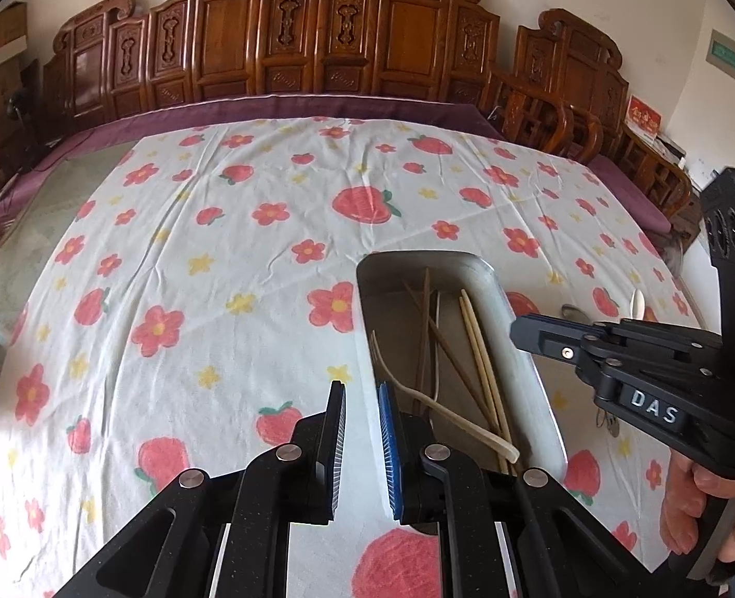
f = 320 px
[request] Give me the depth of pixel [513, 241].
A: 545 mm
B: 382 mm
C: 779 mm
D: 267 mm
[reply] B
[request] Who is nearer to the camera, pixel [191, 411] or the strawberry-print desk located at [182, 270]?
A: pixel [191, 411]
B: the strawberry-print desk located at [182, 270]
[reply] A
[request] Estimate the camera's range to pixel [180, 302].
A: 147 mm
B: 268 mm
[reply] B
